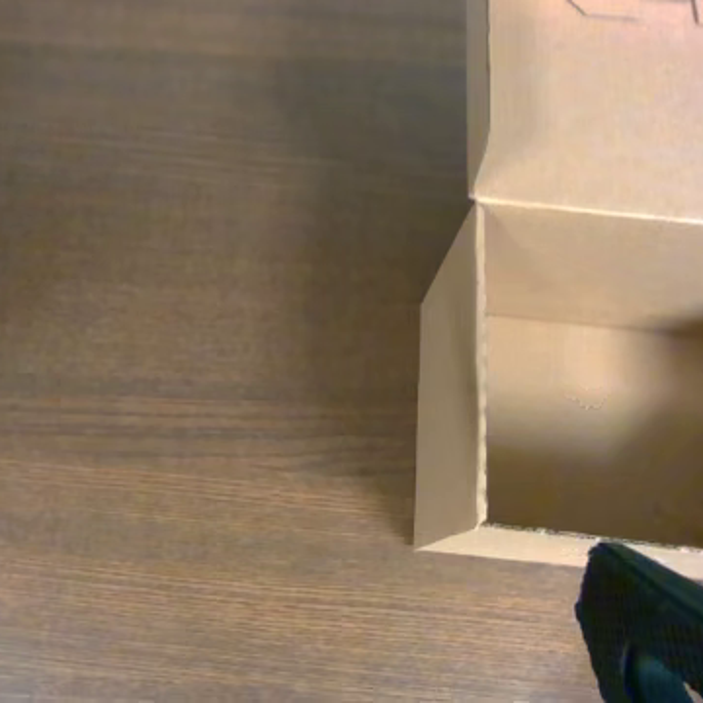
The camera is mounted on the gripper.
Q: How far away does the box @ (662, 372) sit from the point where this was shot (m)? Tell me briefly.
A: The box @ (662, 372) has a depth from the camera of 0.343 m.
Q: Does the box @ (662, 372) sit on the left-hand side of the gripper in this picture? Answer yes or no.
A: No.
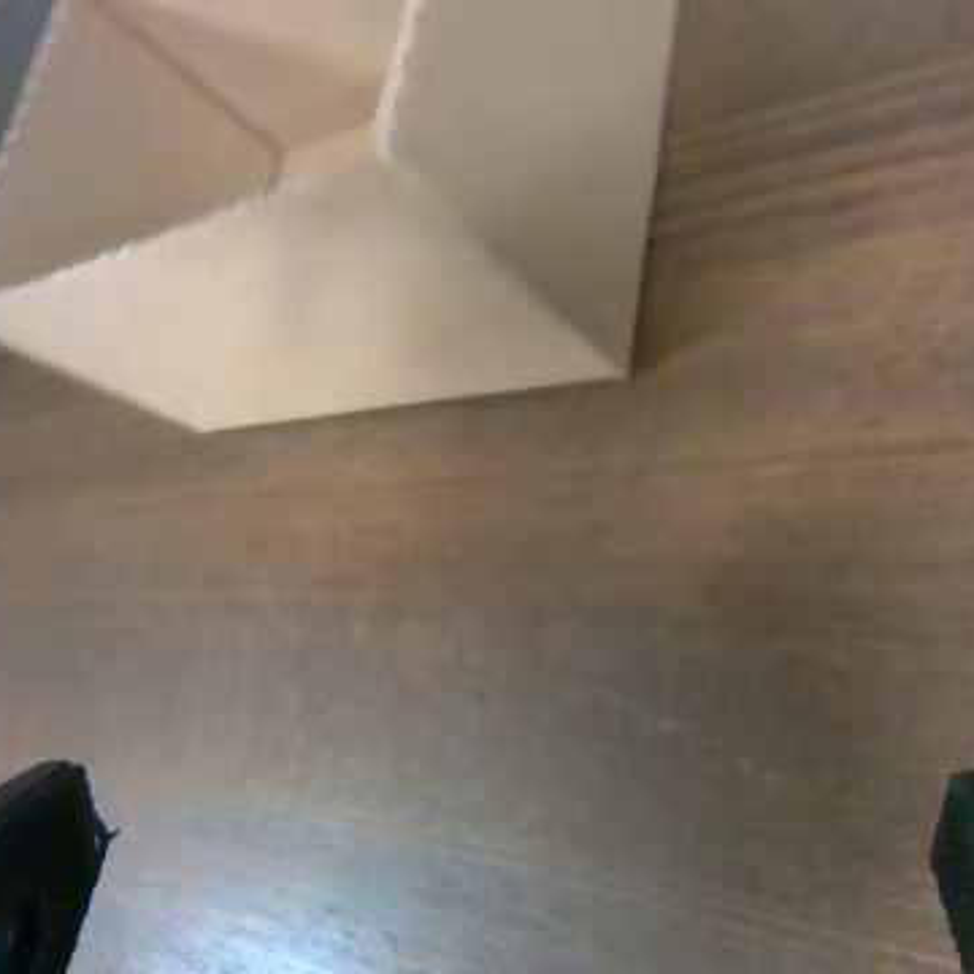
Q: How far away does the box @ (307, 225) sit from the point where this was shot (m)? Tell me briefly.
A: The box @ (307, 225) has a depth from the camera of 0.186 m.
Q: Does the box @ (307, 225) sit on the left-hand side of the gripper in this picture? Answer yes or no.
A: Yes.
